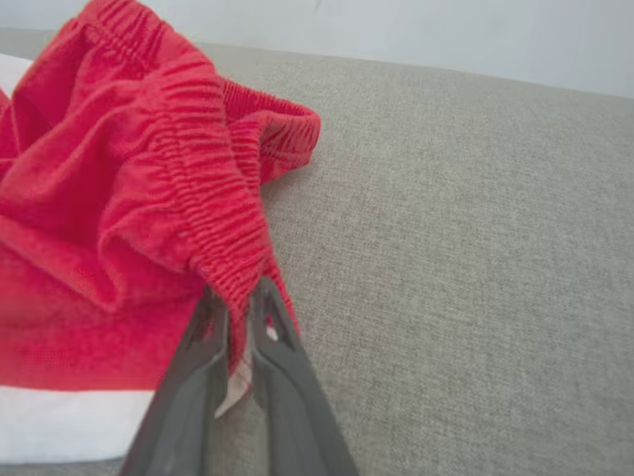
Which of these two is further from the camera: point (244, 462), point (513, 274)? Point (513, 274)
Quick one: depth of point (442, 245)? Roughly 167mm
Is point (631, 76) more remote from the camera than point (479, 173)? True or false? True
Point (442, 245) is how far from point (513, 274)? Roughly 27mm
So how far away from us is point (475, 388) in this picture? Roughly 125mm
